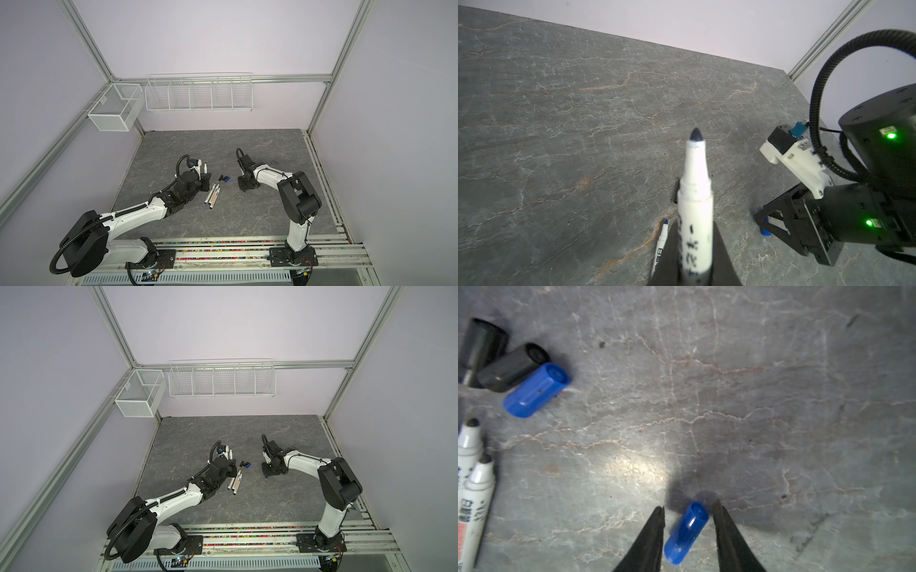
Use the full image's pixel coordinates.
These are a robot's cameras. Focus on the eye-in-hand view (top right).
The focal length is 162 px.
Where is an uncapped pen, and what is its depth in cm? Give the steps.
Location: (696, 198)
Edge pixels: (677, 207), (713, 207)
Size in pixels = 713 - 677 = 36 px
True size ≈ 1.3 cm
Depth = focal length × true size / size in pixels = 162 × 1.3 / 36 = 5.8 cm
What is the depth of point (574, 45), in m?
0.34
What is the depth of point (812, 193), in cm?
19.0
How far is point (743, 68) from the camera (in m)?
0.55
